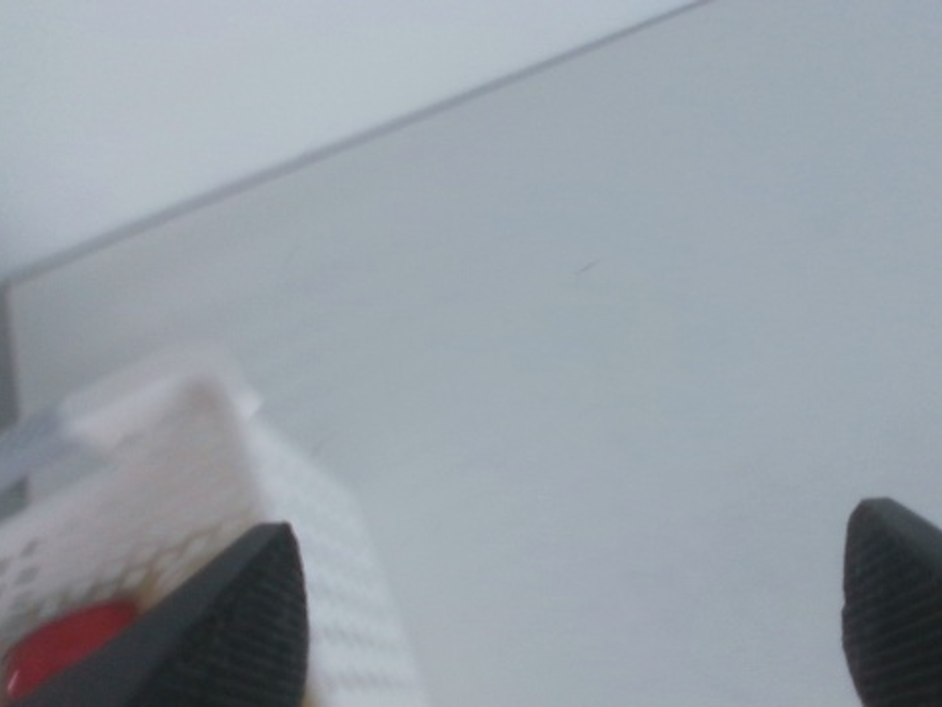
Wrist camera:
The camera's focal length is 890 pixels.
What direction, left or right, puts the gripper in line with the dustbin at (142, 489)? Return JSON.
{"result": "left"}
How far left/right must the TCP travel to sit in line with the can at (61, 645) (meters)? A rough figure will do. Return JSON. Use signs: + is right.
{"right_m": -0.20}
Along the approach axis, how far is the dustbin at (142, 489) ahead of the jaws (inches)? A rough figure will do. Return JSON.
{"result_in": 7}
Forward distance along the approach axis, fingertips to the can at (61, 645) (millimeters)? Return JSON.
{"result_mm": 195}
